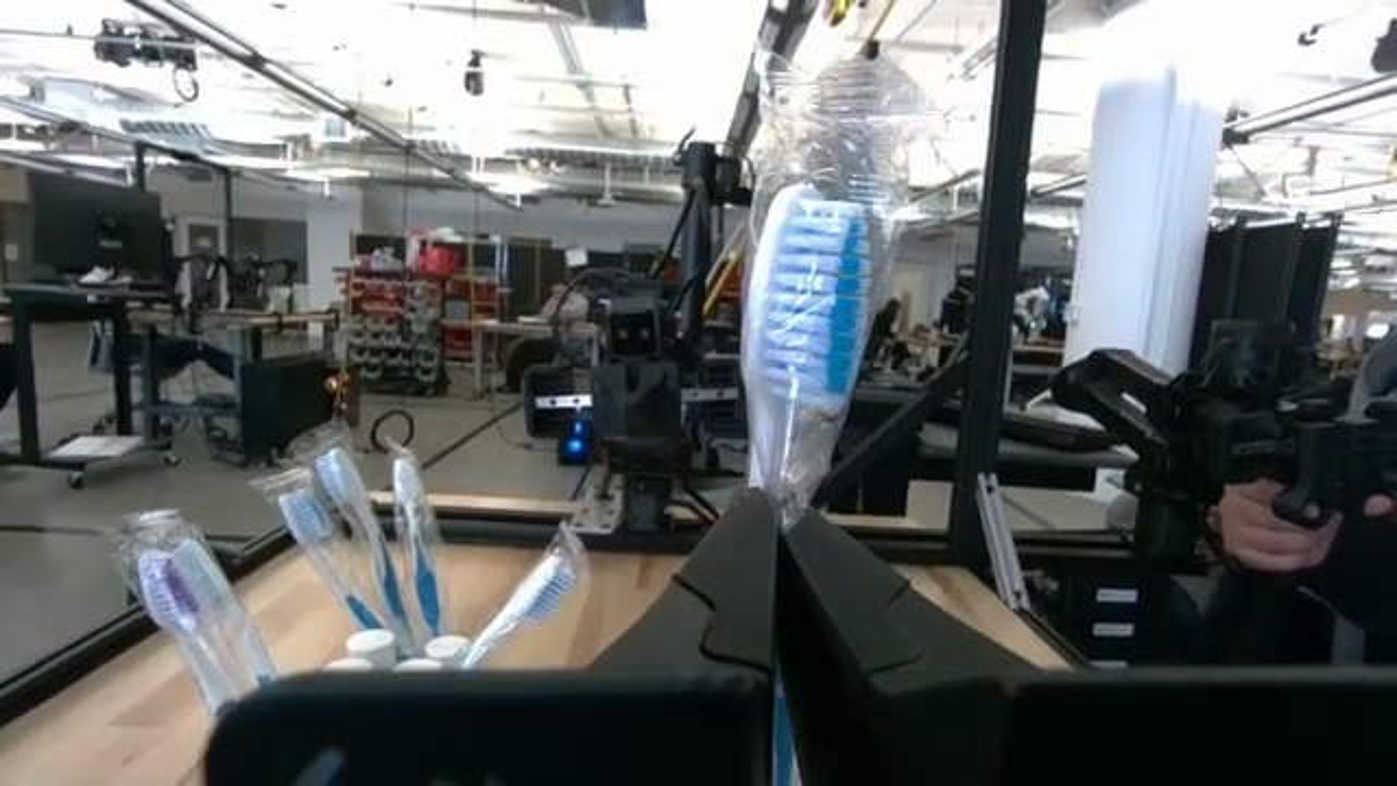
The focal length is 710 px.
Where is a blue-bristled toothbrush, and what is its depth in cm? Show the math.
Position in the image: (337, 472)
Endpoints: (327, 453), (412, 630)
Apparent span = sqrt((412 - 327)**2 + (630 - 453)**2) = 196 px
True span ~ 11.4 cm
Distance from the camera = focal length * true span / apparent span = 710 * 11.4 / 196 = 41.3 cm
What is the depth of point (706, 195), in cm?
116.3
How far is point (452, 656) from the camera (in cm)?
35.4
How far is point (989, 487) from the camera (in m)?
0.772
